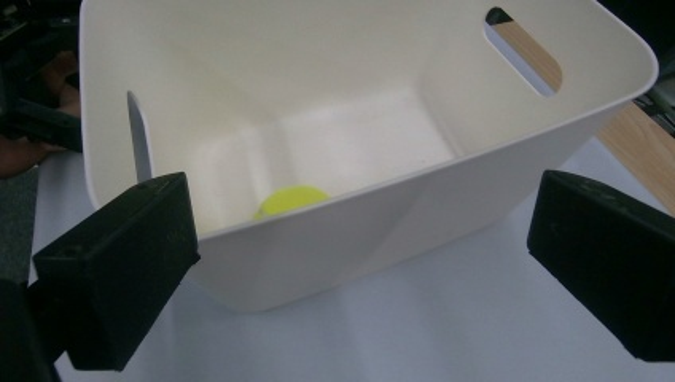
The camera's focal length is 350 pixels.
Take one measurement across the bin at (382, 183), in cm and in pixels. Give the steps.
True span ≈ 22.9 cm
Opposite edges: (85, 155), (569, 155)
Span in pixels = 569 - 85 = 484 px
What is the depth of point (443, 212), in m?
0.182
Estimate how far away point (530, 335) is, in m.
0.239
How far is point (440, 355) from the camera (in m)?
0.230
